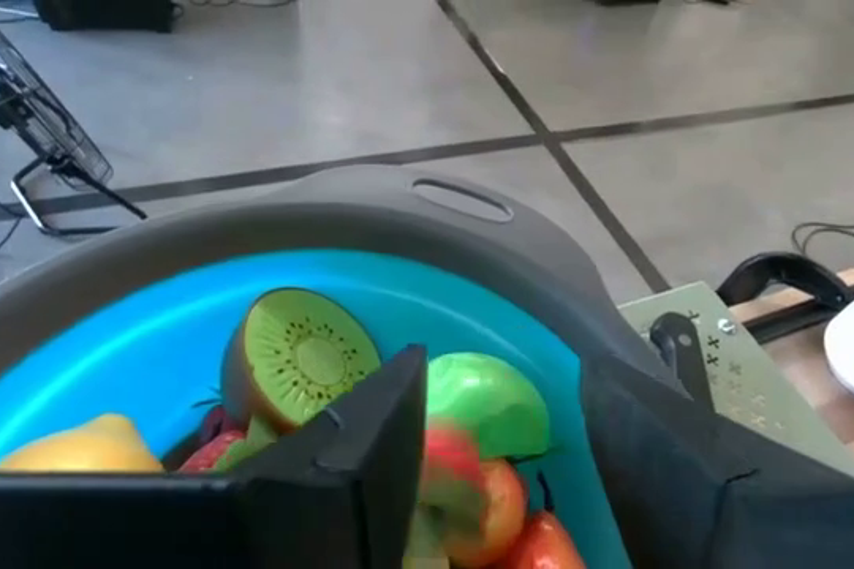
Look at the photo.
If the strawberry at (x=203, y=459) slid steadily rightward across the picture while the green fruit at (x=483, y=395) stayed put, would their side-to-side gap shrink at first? yes
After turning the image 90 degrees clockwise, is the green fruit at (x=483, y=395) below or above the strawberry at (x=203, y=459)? below
